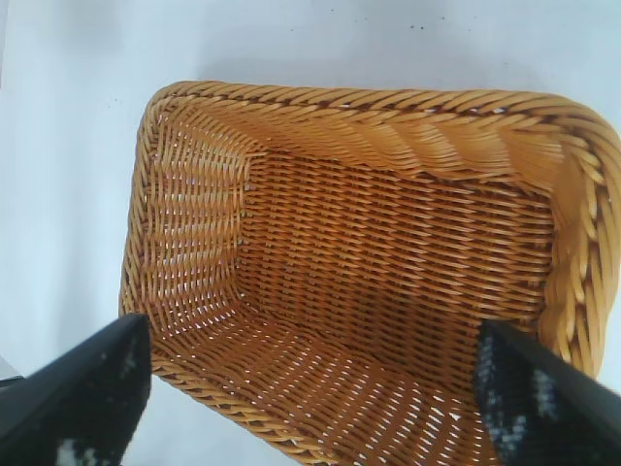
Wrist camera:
[request] Depth to pixel (316, 324), please. Use m. Digits only.
[reply] 0.337
[request] what is distance of pixel (121, 296) to the camera
Use m. Digits only.
[reply] 0.336
[request] How long would a straight line from pixel (445, 270) to pixel (301, 289) be, in m? Digits only.
[reply] 0.106
[request] What's the distance to pixel (445, 270) from the camera position, in m? Digits only.
[reply] 0.283
[request] Guess how far pixel (314, 372) is from the lens. Use m. Digits only.
[reply] 0.304
[request] distance camera pixel (285, 118)
Use m. Digits only.
[reply] 0.260
[request] How far away does pixel (301, 289) sit from the point where this was shot, in m? Digits only.
[reply] 0.343
[request] How far do you reckon pixel (121, 296) is from pixel (285, 118), in m? Digits only.
[reply] 0.174
